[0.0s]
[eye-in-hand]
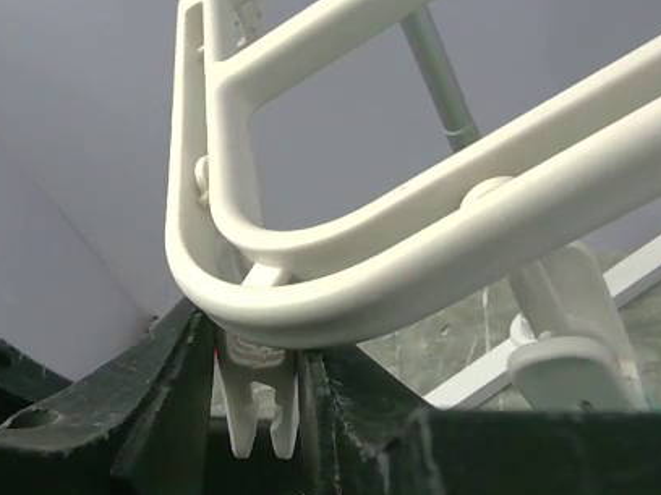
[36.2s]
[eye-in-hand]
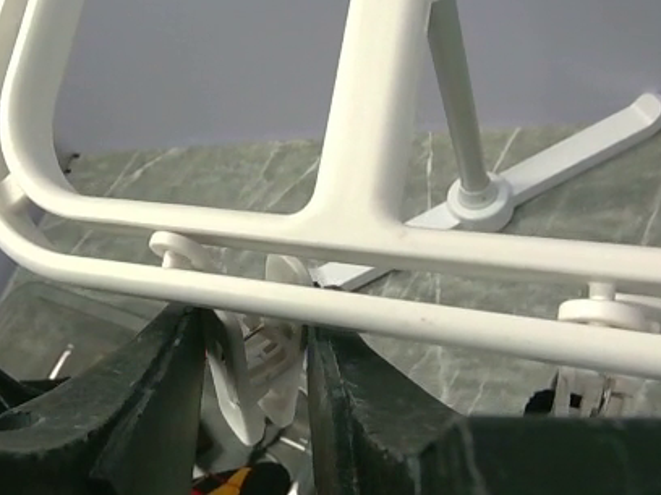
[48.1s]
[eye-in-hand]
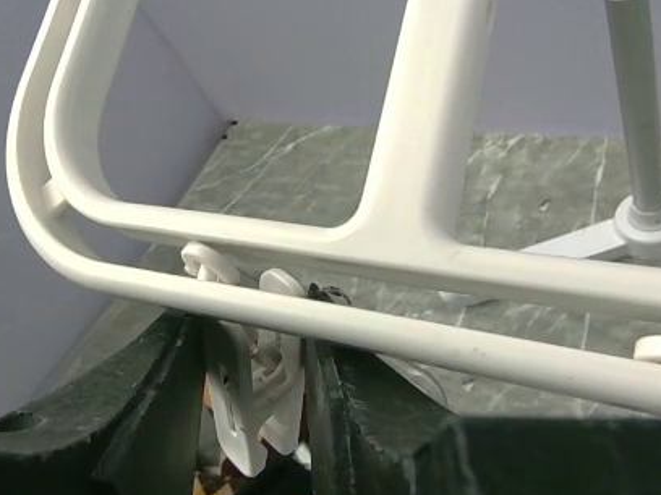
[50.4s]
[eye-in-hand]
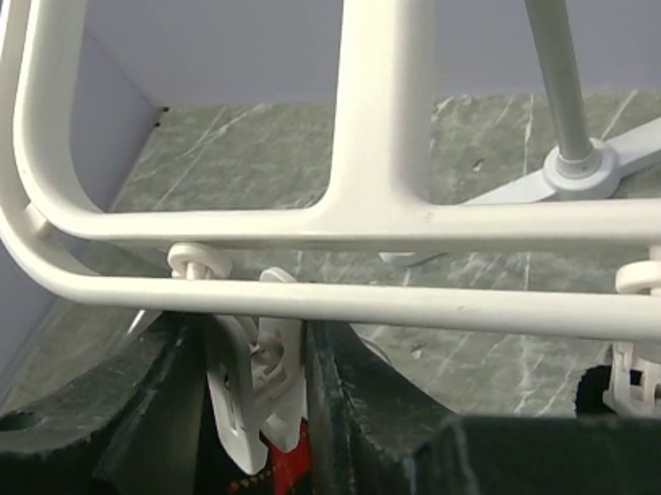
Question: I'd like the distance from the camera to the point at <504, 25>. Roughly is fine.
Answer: 24 inches

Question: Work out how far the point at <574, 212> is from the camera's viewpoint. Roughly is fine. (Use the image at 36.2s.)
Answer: 23 inches

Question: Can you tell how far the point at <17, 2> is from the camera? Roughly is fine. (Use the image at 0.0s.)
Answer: 28 inches

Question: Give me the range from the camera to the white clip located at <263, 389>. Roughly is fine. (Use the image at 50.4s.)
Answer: 6 inches

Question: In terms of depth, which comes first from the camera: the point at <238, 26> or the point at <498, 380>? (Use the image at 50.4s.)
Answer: the point at <498, 380>

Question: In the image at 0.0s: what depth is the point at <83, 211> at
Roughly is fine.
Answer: 37 inches

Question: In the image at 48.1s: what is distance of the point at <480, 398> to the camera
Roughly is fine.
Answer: 22 inches

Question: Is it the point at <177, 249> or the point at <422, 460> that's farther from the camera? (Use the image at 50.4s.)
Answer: the point at <177, 249>

